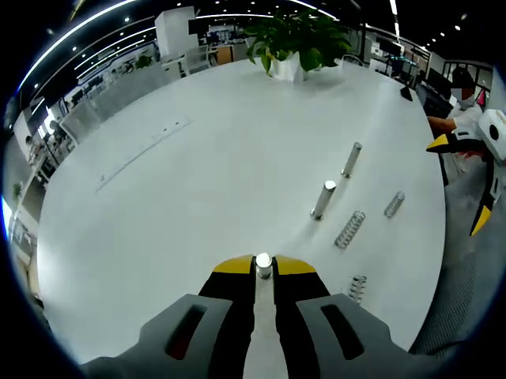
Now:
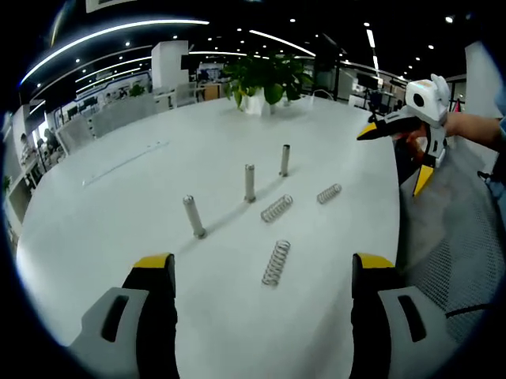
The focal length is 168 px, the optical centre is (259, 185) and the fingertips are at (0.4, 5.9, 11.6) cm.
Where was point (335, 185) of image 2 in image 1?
[399, 193]
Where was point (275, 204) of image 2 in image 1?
[349, 227]
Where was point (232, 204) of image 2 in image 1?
[292, 221]
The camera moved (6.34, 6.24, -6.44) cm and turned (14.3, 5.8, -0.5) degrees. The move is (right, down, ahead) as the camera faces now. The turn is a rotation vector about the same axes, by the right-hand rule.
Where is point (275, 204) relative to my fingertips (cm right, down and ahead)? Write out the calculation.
Match in image 1: (349, 227)
Lens distortion: large, but it has little effect on this depth
Corrected for the turn = (349, 227) rotated by (-14.3, -5.8, 0.5) degrees = (335, 273)
Shift in y = 273 - 204 = 69 px
Pixels from centre = 273 - 185 = 88 px
Depth = (focal length × move down - pixels from centre × move ahead) / shift = (168 × 6.24 - 88 × (-6.44)) / 69 = (1048.32 - (-566.72)) / 69 = 1615.04 / 69 = 23.4 cm
Right of the camera = (x - centre x) × depth / focal length = (275 - 259) × 23.4 / 168 = 2.2 cm
Down from the camera = (y - centre y) × depth / focal length = (204 - 185) × 23.4 / 168 = 2.6 cm
From the fingertips = (right, down, depth) - fingertips = (2.2, 2.6, 23.4) - (0.4, 5.9, 11.6) = (1.8, -3.3, 11.8) cm
Between the fingers? no
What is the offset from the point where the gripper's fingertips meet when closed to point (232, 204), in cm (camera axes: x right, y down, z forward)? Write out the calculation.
Match in image 1: (292, 221)
Lens distortion: small
Corrected for the turn = (292, 221) rotated by (-14.3, -5.8, 0.5) degrees = (276, 268)
Shift in y = 268 - 204 = 64 px
Pixels from centre = 268 - 185 = 83 px
Depth = (focal length × move down - pixels from centre × move ahead) / shift = (168 × 6.24 - 83 × (-6.44)) / 64 = (1048.32 - (-534.52)) / 64 = 1582.84 / 64 = 24.7 cm
Right of the camera ≈ -4.1 cm
Down from the camera ≈ 3.0 cm
From the fingertips = (right, down, depth) - fingertips = (-4.1, 3.0, 24.7) - (0.4, 5.9, 11.6) = (-4.5, -2.9, 13.1) cm
Between the fingers? no
